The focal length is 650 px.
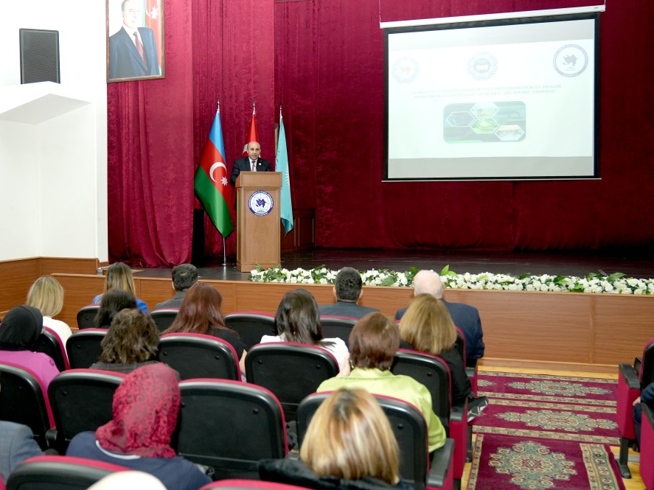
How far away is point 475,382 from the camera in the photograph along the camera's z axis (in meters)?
3.66

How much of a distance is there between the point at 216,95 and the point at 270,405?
734 cm

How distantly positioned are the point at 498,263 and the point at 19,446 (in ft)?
23.8

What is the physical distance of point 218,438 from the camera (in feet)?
6.97

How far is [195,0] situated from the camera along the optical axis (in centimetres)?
851

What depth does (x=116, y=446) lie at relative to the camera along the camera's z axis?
164 cm

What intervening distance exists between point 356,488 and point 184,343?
1.56 m

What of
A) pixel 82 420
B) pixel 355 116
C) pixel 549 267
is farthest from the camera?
pixel 355 116

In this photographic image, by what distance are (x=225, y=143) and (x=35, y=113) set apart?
2440mm

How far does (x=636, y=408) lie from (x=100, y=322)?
2.64m

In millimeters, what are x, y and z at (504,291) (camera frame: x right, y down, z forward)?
(1458, 382, 5521)

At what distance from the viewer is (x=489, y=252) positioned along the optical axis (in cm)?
1032

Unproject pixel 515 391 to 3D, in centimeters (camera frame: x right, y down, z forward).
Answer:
(134, 105, 480)

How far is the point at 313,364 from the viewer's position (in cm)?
263

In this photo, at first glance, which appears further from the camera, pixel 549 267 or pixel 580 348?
pixel 549 267

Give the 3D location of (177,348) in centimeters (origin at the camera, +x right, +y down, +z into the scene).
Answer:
(-64, 44, 277)

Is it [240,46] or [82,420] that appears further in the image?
[240,46]

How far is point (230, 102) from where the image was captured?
875 centimetres

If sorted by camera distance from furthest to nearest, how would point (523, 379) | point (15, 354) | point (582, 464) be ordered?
1. point (523, 379)
2. point (582, 464)
3. point (15, 354)

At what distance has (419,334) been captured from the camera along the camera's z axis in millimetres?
2871

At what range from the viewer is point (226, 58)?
8704mm

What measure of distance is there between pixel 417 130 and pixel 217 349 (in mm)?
6914

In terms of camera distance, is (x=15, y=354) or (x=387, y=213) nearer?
(x=15, y=354)
